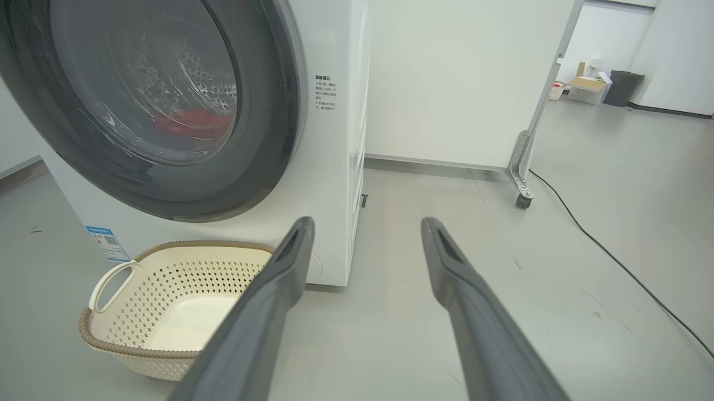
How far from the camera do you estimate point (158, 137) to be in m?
0.478

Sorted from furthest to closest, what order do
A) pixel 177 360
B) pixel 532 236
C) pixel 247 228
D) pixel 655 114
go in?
pixel 655 114, pixel 532 236, pixel 247 228, pixel 177 360

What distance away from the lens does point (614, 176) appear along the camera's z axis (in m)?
1.184

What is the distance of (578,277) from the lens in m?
0.690

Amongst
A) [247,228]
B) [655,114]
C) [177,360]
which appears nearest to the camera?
[177,360]

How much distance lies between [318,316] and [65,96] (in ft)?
1.852

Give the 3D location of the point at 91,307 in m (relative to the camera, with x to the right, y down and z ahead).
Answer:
(-0.391, 0.159, 0.391)

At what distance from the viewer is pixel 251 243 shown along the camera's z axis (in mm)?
534

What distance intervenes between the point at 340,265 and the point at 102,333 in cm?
38.9

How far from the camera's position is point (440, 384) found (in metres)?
0.463

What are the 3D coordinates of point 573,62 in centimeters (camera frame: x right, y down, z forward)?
(209.6, -133.0, 254.0)

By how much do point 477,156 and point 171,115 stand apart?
958mm

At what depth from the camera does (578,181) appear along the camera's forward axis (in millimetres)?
1123

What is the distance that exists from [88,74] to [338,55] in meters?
0.394

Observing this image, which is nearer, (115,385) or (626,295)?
(115,385)

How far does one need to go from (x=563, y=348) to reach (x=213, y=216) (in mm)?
704

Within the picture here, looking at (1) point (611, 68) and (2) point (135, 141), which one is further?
(1) point (611, 68)

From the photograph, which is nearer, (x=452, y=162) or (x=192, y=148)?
(x=192, y=148)

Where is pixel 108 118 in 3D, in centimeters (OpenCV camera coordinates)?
(-40.3, -13.4, 43.5)

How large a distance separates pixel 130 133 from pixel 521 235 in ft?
3.224

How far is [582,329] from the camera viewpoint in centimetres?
56.5

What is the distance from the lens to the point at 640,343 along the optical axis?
541 mm

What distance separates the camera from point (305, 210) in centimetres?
47.8
